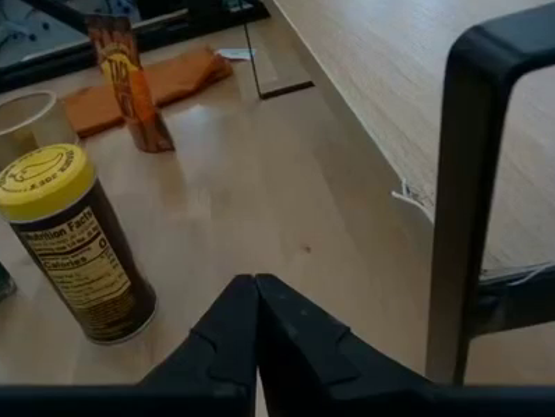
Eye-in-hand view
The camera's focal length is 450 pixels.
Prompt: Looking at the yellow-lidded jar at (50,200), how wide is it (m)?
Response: 0.045 m.

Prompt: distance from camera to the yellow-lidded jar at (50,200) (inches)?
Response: 8.1 in.

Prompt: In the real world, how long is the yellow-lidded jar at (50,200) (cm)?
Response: 11.7 cm.

